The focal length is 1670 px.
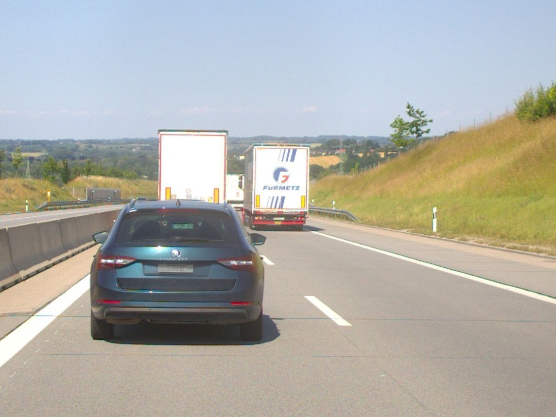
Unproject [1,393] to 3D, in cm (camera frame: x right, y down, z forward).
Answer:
(-209, 139, 1251)

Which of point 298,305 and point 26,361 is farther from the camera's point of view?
point 298,305

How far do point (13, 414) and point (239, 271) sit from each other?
4152mm

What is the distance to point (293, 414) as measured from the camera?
1168 cm

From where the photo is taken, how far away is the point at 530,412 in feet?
39.5

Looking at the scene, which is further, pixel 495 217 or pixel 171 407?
pixel 495 217

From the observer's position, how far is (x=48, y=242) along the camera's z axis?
3494 centimetres

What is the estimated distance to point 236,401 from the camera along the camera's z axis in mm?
12297

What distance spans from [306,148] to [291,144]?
0.70m

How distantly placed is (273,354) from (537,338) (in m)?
3.77

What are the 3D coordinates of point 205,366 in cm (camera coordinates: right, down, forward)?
(-65, 140, 1482)

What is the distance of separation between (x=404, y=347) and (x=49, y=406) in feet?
19.1

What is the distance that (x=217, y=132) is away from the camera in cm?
6104

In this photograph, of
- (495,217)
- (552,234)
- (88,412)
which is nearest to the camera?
(88,412)

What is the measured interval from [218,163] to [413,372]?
4669cm

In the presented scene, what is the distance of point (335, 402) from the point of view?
12340mm

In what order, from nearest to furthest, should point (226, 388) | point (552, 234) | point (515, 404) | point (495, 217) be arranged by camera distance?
point (515, 404) → point (226, 388) → point (552, 234) → point (495, 217)

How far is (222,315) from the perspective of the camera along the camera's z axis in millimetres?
15037

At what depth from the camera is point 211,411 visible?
1175 cm

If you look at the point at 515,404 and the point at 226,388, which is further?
the point at 226,388

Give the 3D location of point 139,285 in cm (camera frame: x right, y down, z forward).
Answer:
(-126, 70, 1513)

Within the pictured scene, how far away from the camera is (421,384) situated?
44.6ft

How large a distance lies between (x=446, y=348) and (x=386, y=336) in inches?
56.4
